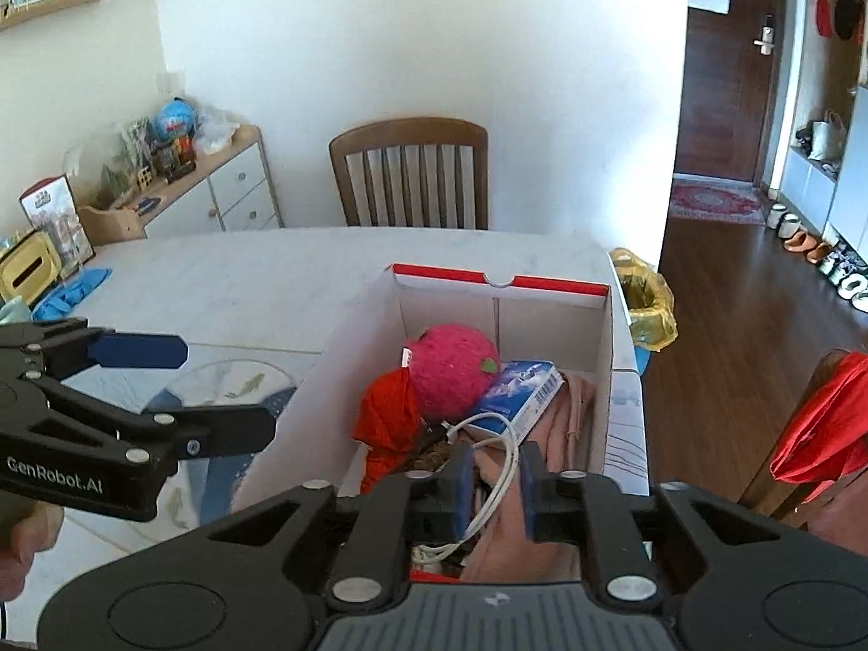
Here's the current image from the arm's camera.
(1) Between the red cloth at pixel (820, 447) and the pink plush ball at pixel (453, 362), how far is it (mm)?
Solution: 435 mm
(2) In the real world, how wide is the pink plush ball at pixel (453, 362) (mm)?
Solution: 71 mm
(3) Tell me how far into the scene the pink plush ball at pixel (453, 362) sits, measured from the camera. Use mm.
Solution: 369 mm
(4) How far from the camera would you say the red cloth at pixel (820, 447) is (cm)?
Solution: 44.0 cm
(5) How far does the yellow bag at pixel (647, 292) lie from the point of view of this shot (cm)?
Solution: 137.1 cm
